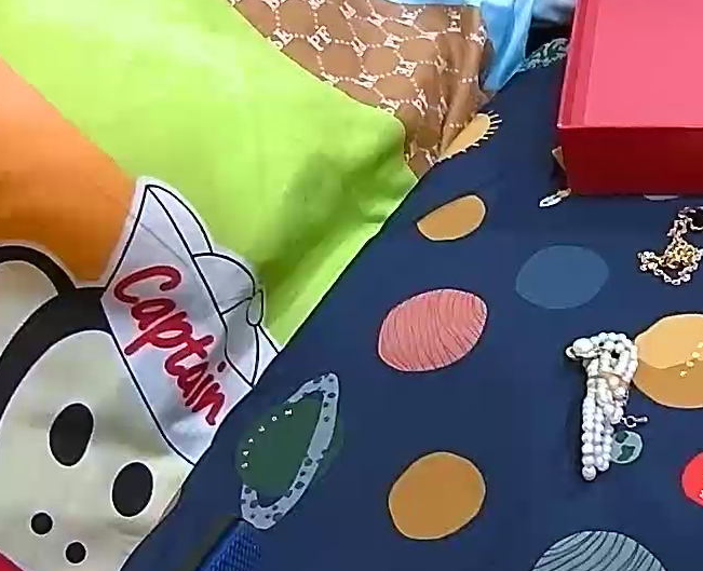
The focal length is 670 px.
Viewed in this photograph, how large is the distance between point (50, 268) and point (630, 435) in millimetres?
229

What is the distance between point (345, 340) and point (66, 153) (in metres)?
0.147

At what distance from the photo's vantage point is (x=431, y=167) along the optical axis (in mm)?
392

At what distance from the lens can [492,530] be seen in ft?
0.680

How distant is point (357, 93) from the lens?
378 millimetres

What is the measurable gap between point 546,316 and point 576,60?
0.158 metres

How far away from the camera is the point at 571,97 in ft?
1.050

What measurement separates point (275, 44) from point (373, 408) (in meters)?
0.219

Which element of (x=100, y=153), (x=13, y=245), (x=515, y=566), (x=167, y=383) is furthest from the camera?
(x=167, y=383)

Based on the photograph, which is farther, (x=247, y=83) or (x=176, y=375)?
(x=247, y=83)

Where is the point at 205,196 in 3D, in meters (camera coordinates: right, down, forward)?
(-0.065, -0.038, 0.285)

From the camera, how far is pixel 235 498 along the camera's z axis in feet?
0.832

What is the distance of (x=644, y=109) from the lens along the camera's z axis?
1.125ft

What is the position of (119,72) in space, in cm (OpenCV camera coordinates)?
(-10.9, -9.4, 27.9)

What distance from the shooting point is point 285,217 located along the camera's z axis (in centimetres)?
31.3

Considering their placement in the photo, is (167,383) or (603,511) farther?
(167,383)

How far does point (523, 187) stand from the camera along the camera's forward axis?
34.3 cm

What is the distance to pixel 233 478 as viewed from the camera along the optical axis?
26.0cm

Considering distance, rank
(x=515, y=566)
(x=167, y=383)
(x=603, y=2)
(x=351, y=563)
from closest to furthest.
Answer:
(x=515, y=566) → (x=351, y=563) → (x=167, y=383) → (x=603, y=2)

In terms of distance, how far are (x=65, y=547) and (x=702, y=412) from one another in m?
0.255

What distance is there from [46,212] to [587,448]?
0.220m

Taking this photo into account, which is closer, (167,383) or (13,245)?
(13,245)

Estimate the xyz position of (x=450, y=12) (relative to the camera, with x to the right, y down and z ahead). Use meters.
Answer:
(0.062, -0.194, 0.441)
